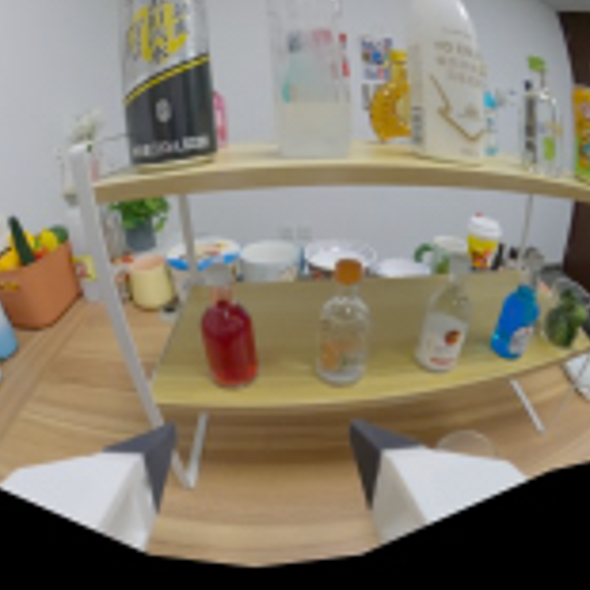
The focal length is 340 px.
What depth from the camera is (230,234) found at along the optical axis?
6.759 feet

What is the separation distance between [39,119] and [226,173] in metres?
1.281

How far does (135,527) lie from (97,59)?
6.147 feet

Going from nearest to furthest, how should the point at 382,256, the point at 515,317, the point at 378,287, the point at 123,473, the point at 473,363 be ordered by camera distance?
the point at 123,473 < the point at 515,317 < the point at 473,363 < the point at 378,287 < the point at 382,256

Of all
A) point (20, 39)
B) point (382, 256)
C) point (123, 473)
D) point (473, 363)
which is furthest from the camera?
point (382, 256)

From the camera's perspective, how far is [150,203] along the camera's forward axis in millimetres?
1261

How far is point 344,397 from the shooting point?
0.246 meters

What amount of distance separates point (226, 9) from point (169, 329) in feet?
6.170

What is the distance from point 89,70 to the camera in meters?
1.081

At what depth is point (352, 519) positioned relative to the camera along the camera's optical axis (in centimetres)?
28.8

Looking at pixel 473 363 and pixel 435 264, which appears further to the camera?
pixel 435 264

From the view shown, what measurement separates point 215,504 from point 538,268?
390 mm

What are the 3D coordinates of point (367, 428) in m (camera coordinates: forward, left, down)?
(0.122, -0.029, 0.053)

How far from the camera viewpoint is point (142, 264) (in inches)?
25.21

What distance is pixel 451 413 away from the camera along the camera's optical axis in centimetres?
40.8

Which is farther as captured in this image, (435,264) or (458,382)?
(435,264)

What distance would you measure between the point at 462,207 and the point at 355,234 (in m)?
0.815

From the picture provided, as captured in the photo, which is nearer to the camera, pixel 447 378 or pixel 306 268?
pixel 447 378

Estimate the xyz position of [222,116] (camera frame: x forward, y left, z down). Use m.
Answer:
(0.261, 0.061, -0.160)

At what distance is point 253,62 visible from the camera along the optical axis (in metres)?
1.549

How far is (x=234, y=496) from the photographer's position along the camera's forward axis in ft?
1.031

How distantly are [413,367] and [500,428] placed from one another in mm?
245

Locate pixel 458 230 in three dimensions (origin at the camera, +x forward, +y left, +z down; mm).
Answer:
(2151, -1187, -435)
